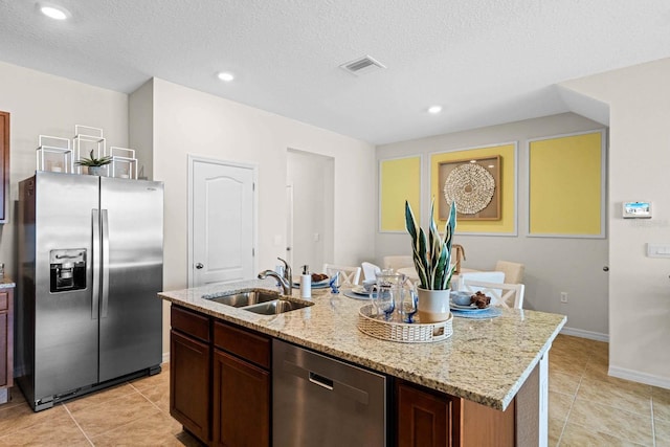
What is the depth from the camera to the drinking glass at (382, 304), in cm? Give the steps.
Opposite edges: (382, 283), (382, 319)
Real size across the view ≈ 15.8 cm
Apparent size = 319 - 283 = 36 px
Focal length ≈ 360 px
Depth = focal length * real size / apparent size = 360 * 15.8 / 36 = 158.0 cm
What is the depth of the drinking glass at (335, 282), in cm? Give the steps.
Opposite edges: (336, 271), (333, 294)
Real size across the view ≈ 15.6 cm
Apparent size = sqrt((336 - 333)^2 + (294 - 271)^2) = 23 px
Depth = focal length * real size / apparent size = 360 * 15.6 / 23 = 244.2 cm
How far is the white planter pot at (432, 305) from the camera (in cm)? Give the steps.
Opposite edges: (433, 290), (433, 322)
Real size across the view ≈ 13.5 cm
Apparent size = 322 - 290 = 32 px
Depth = focal length * real size / apparent size = 360 * 13.5 / 32 = 151.9 cm
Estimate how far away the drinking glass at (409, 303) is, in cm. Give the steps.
Opposite edges: (408, 283), (407, 323)
Real size across the view ≈ 17.6 cm
Apparent size = sqrt((408 - 407)^2 + (323 - 283)^2) = 40 px
Depth = focal length * real size / apparent size = 360 * 17.6 / 40 = 158.4 cm
